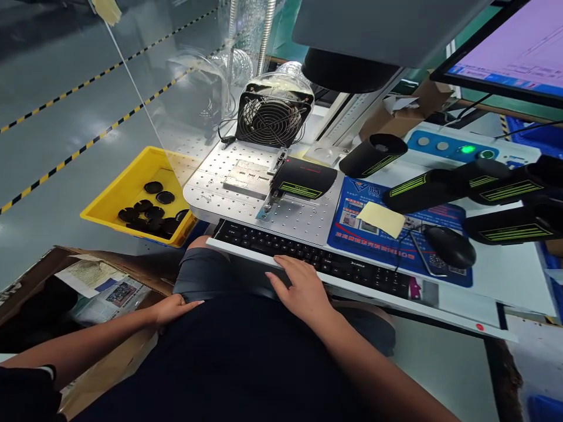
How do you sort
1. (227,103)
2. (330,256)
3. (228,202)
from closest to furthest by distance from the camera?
(228,202)
(330,256)
(227,103)

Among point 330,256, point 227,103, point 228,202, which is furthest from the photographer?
point 227,103

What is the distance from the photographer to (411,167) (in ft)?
2.086

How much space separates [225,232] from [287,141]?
1.145ft

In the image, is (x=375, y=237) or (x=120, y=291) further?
(x=120, y=291)

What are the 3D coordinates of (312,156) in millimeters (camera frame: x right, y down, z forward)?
(75, -193, 543)

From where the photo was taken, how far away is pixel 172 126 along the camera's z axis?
1.500 feet

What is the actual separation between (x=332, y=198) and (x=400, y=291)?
1.038ft

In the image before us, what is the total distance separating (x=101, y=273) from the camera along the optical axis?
0.394m

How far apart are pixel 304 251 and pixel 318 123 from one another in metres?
0.494

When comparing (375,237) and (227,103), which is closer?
(375,237)

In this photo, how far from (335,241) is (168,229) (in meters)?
0.611

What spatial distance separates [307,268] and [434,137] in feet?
1.951

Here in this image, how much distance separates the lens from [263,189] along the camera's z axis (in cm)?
43.3

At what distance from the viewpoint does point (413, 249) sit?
0.501 m

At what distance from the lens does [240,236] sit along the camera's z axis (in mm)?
433

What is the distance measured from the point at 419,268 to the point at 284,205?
32.8cm

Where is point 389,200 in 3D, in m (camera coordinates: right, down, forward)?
(0.248, -0.034, 0.539)

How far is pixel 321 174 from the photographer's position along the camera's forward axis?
377 mm

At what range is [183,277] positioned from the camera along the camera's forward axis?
493 mm

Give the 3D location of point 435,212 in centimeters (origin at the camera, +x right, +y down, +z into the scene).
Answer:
(36.9, 0.5, 58.8)

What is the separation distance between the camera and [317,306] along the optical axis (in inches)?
12.83

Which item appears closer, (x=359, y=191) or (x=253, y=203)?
(x=253, y=203)
